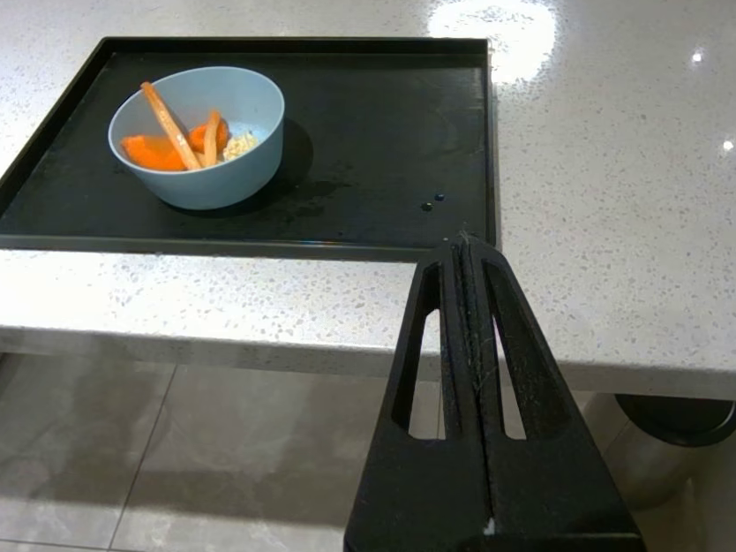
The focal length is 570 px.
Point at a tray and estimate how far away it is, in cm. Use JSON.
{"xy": [383, 184], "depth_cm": 39.7}
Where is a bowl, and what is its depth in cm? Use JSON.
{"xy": [230, 88], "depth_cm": 42.3}
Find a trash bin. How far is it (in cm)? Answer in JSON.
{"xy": [657, 433], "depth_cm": 85.5}
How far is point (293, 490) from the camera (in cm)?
111.1
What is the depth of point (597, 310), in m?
0.34
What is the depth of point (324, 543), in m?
1.05
